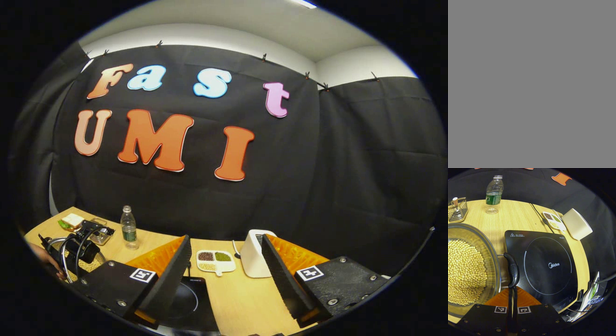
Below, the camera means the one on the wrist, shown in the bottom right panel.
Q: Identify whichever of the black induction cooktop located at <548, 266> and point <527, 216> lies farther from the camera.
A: My answer is point <527, 216>.
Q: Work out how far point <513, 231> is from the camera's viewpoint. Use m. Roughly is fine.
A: The depth is 0.20 m.
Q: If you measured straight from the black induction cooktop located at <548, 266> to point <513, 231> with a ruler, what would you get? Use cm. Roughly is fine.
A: Just about 15 cm.
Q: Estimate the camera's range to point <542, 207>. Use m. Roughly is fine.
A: That's 0.48 m.
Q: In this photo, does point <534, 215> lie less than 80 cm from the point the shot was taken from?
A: Yes
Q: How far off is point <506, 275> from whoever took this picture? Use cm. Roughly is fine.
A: It's roughly 18 cm from the lens.
